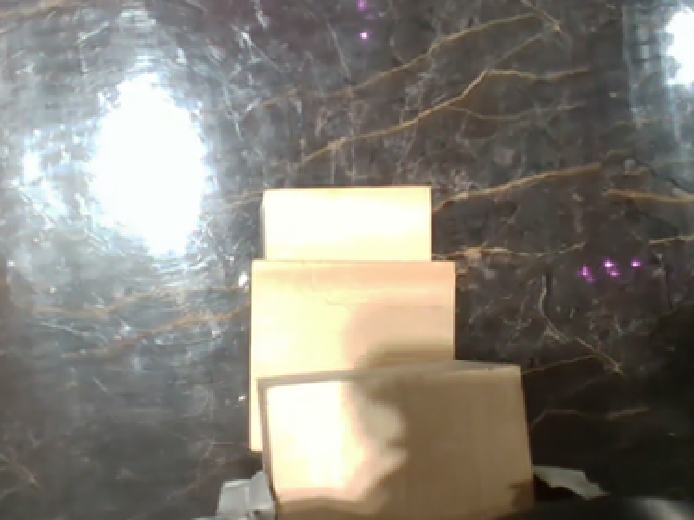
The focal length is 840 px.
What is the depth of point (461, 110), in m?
0.358
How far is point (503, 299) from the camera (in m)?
0.362
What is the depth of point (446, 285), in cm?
24.5
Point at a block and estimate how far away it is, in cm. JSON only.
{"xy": [344, 314], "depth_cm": 24.5}
